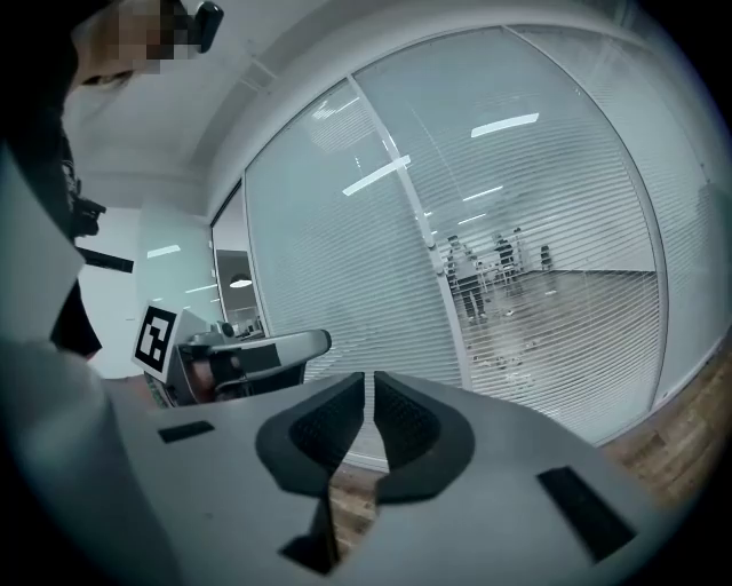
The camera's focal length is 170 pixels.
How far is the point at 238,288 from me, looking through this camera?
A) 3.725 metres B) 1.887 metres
B)
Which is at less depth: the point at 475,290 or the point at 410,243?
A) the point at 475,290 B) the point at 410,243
A)
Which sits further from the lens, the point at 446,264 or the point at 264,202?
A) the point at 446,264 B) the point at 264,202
B)
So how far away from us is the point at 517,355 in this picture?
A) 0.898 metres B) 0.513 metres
B)
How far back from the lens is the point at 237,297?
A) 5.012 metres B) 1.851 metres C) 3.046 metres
B)
